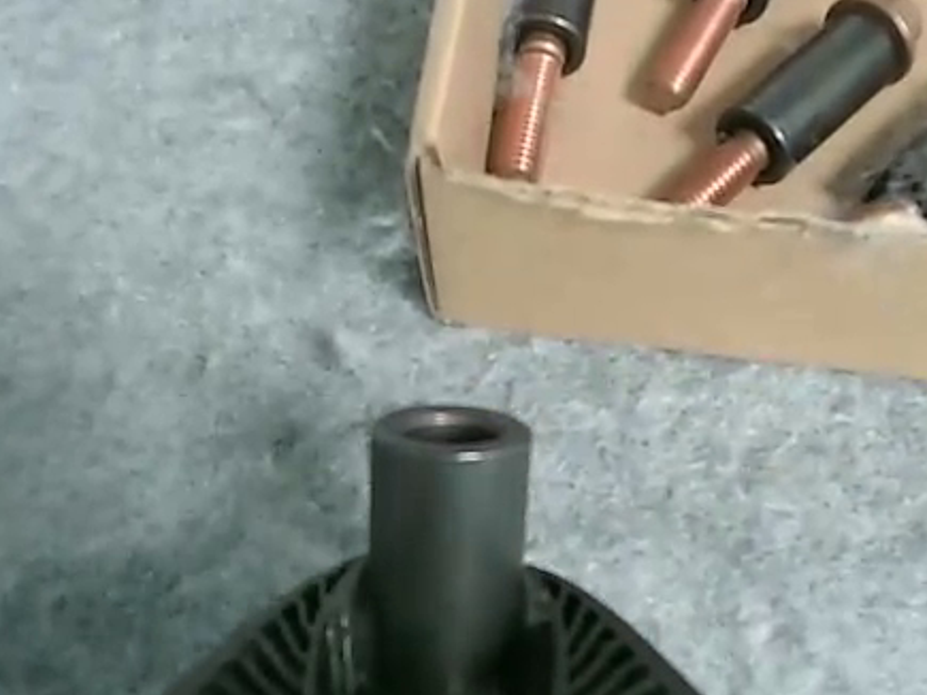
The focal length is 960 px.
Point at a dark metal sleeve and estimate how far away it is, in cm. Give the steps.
Location: (442, 580)
Edge pixels: (365, 567), (523, 572)
Size in the image = √((523 - 365)² + (572 - 567)²) = 158 px
Physical size ≈ 1.9 cm
Distance = focal length × physical size / size in the image = 960 × 1.9 / 158 = 11.5 cm
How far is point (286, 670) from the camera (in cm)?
10.2
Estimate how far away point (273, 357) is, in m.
0.178
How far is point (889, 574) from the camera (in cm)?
16.2
